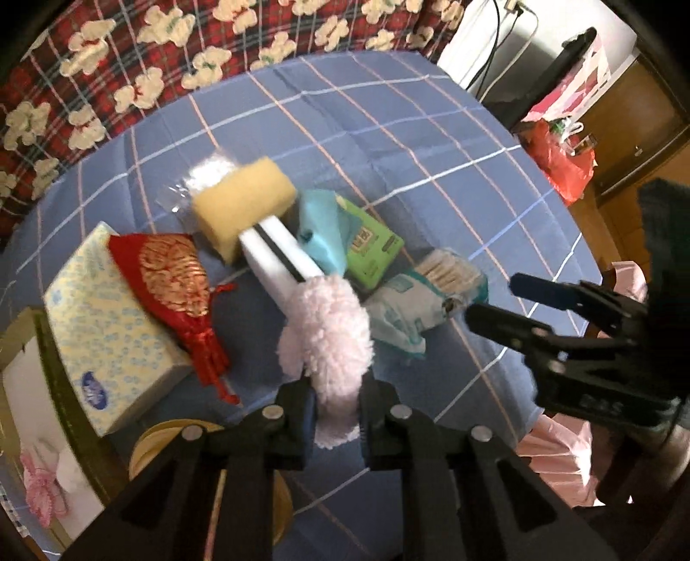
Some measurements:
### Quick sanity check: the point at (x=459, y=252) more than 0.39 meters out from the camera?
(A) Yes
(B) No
(B) No

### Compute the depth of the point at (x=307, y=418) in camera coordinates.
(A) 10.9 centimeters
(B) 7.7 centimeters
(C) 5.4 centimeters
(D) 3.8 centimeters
(B) 7.7 centimeters

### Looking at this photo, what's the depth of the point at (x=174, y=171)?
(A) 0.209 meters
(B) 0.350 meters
(A) 0.209 meters

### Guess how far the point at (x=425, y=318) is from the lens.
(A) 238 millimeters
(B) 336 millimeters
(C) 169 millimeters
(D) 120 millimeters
(C) 169 millimeters

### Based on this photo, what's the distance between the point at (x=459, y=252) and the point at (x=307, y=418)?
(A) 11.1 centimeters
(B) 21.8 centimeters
(B) 21.8 centimeters

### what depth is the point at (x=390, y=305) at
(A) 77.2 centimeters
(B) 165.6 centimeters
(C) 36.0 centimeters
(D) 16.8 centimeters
(D) 16.8 centimeters

